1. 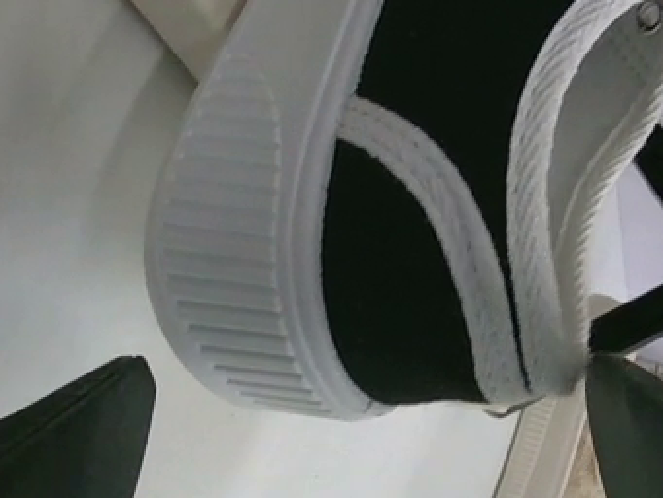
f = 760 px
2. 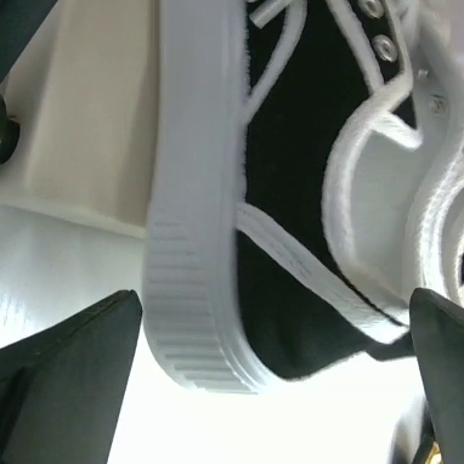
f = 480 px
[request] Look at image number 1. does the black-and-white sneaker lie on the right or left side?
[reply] right
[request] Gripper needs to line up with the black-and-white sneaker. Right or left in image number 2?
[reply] right
